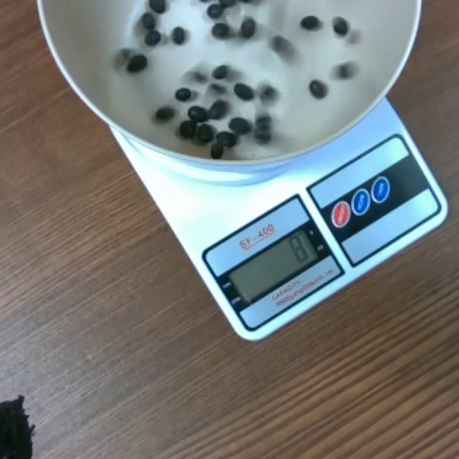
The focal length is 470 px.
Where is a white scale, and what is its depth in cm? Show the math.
Location: (283, 235)
Edges: (180, 240), (392, 109)
Apparent size = sqrt((392 - 180)**2 + (240 - 109)**2) = 249 px
Actual size ~ 15.0 cm
Distance = focal length * actual size / apparent size = 470 * 15.0 / 249 = 28.3 cm
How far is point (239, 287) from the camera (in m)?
0.277
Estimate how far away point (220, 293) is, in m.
0.277
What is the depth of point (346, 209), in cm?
28.4
